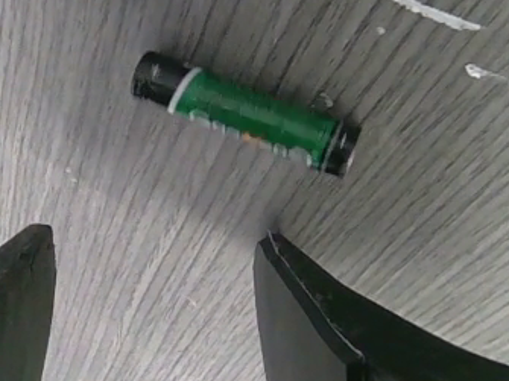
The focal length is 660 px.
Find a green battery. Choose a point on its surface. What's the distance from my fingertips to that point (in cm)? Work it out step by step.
Where the fingertips would meet: at (154, 249), depth ≈ 14.9 cm
Green battery: at (313, 138), depth ≈ 11.7 cm
Ahead = object depth − fingertip depth = 11.7 − 14.9 = -3.2 cm
Right of the fingertips ≈ 2.9 cm
Down from the fingertips ≈ -2.3 cm
Distance = √(ahead² + right² + down²) = √((-3.2)² + 2.9² + (-2.3)²) = 4.9 cm
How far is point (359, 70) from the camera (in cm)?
11.1
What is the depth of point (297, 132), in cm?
11.7
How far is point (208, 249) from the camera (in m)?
0.16
